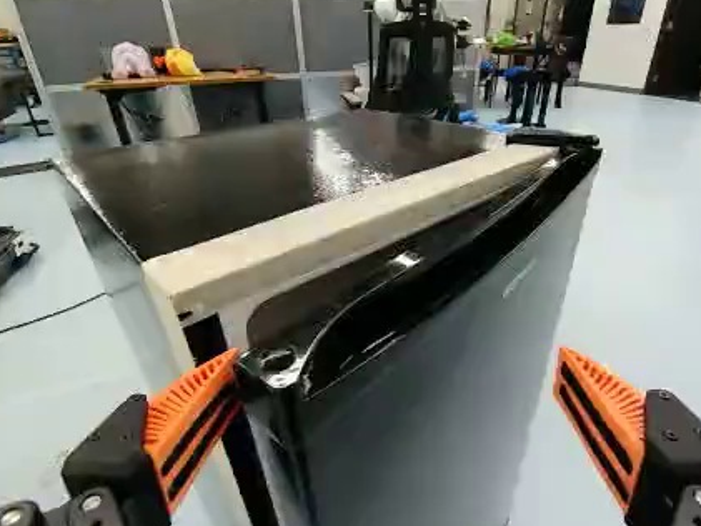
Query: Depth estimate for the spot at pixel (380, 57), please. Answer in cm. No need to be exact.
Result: 186 cm
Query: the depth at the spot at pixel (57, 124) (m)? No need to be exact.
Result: 2.84 m
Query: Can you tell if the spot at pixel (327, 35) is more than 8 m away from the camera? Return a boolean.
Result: false
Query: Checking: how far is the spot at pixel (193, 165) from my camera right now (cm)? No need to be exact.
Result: 41 cm
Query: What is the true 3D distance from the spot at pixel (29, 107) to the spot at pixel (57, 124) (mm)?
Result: 2246 mm
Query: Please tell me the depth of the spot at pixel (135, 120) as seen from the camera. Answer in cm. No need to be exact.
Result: 295 cm
